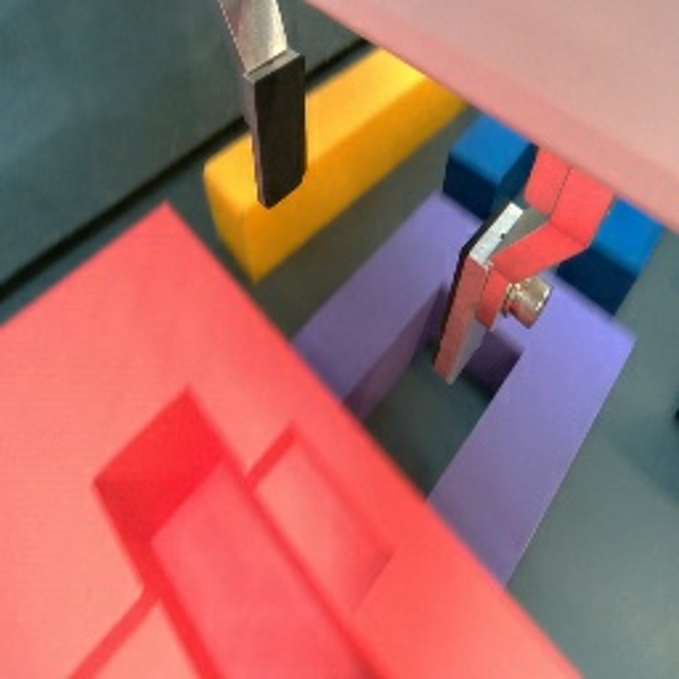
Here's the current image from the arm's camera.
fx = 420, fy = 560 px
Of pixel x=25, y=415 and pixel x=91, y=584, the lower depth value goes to pixel x=91, y=584.
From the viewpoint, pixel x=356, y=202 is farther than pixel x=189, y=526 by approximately 8.9 centimeters.
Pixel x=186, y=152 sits 27.7 centimeters from the camera.
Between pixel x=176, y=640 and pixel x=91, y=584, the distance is 2.4 centimeters.
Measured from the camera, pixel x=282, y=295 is 21.9 centimeters away.
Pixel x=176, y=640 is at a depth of 10.9 centimeters.
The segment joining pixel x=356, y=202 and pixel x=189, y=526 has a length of 16.2 centimeters.
